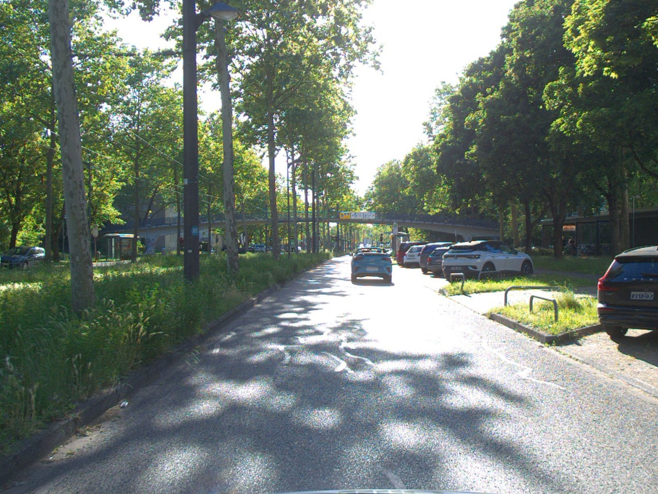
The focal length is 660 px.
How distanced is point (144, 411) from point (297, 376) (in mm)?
2076

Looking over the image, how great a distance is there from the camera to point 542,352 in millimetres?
9652

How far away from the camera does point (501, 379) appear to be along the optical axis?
7.81m

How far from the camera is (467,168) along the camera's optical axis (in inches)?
1583

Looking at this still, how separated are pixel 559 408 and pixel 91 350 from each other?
14.8 feet

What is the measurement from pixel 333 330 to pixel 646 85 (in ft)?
55.8

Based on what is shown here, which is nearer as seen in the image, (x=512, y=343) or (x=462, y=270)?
(x=512, y=343)

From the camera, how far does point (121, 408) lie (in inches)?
249

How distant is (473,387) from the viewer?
7207 mm

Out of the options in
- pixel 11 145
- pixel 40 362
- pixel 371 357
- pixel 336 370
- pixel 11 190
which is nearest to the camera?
pixel 40 362

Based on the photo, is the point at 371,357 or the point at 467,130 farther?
the point at 467,130

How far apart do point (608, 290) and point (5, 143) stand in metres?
47.4

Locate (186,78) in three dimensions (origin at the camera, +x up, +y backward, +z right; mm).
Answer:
(3382, -14092, -2985)

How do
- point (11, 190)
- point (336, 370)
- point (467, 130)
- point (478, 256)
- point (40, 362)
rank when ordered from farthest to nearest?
point (11, 190)
point (467, 130)
point (478, 256)
point (336, 370)
point (40, 362)

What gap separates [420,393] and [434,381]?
25.1 inches

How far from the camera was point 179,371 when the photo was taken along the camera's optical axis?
8.13m

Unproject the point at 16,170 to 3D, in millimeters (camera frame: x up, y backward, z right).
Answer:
(5187, -47954, -22102)

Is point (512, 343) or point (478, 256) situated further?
point (478, 256)

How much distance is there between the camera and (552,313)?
12424mm

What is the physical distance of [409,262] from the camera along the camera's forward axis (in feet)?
158

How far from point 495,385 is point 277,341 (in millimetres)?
4204

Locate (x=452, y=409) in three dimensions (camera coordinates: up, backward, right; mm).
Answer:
(-1479, -6321, 1185)

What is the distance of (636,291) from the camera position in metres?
9.91
